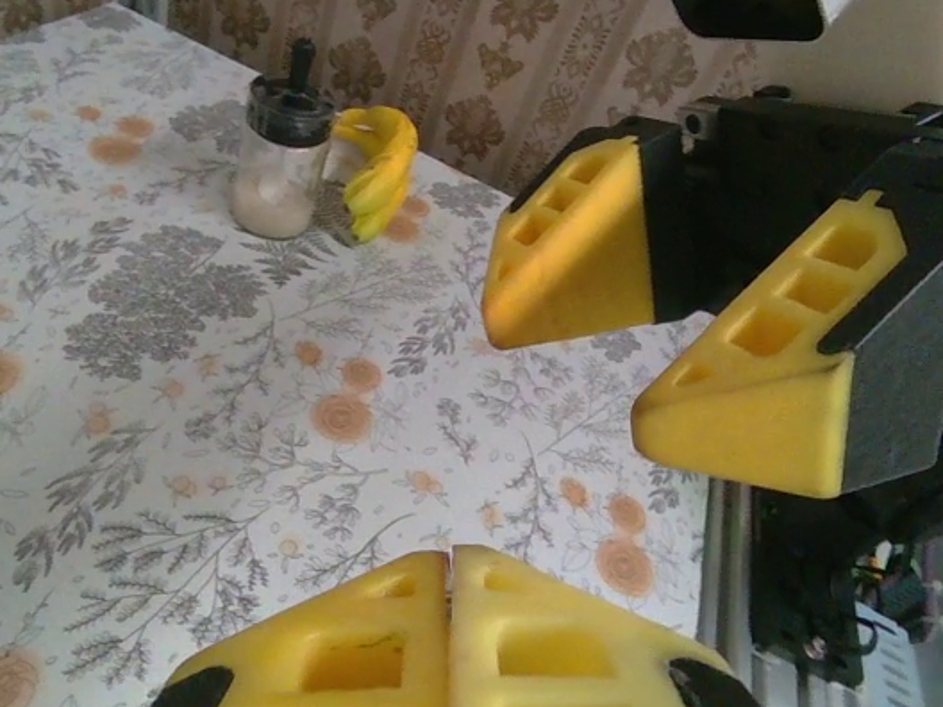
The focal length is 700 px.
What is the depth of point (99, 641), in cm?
31.8
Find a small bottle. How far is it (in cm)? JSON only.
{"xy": [284, 138], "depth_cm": 48.3}
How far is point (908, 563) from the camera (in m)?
0.498
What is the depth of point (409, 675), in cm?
6.3
